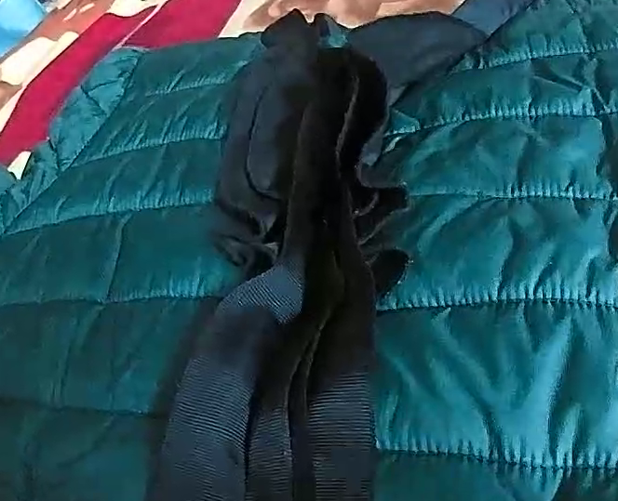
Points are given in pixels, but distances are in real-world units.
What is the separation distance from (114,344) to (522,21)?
25.2 cm

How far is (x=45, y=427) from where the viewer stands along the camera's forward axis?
0.193 meters

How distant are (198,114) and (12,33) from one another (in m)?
0.922

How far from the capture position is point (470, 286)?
6.78 inches

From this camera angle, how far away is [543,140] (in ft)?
0.696

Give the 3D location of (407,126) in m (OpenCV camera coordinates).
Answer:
(0.042, -0.056, 0.252)

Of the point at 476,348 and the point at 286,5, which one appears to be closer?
the point at 476,348

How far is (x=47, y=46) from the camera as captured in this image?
70.3 cm

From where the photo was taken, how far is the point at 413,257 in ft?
0.611

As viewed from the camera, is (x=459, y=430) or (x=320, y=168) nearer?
(x=459, y=430)

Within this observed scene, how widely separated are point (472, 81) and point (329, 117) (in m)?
0.074

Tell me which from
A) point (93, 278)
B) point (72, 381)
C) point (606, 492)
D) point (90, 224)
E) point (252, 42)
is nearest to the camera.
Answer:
point (606, 492)

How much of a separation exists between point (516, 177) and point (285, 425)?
122mm

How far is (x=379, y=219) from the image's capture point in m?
0.189

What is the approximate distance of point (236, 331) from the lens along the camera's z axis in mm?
179

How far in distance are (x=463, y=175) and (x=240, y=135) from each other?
112mm

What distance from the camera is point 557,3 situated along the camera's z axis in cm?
28.2

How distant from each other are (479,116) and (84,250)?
185 millimetres

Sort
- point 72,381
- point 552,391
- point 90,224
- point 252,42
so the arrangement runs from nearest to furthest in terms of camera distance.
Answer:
point 552,391
point 72,381
point 90,224
point 252,42

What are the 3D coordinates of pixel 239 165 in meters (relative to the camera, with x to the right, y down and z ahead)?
(-0.031, -0.038, 0.252)

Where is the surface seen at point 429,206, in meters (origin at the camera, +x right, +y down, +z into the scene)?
(0.042, -0.016, 0.202)

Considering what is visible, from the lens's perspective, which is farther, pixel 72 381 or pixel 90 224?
pixel 90 224

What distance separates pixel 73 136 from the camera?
33.6 cm
